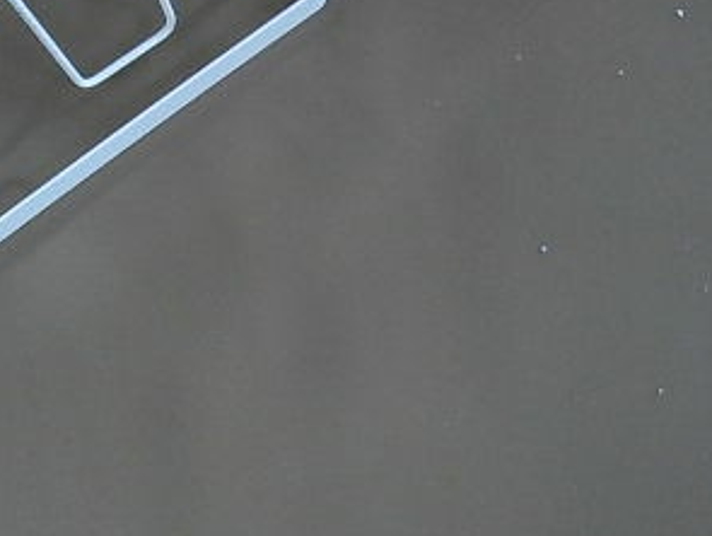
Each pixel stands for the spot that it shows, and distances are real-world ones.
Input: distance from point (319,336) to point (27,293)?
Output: About 11.0 cm, straight-line.
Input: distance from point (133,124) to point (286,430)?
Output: About 12.9 cm, straight-line.
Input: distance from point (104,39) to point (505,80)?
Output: About 15.7 cm, straight-line.
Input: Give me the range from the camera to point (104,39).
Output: Estimated at 44.1 cm.
